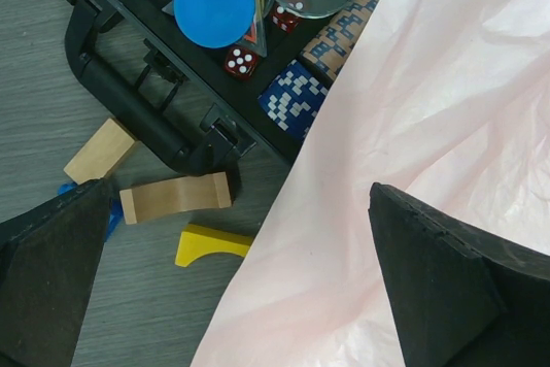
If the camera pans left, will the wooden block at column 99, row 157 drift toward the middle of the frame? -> yes
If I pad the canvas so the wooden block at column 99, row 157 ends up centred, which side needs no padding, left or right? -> right
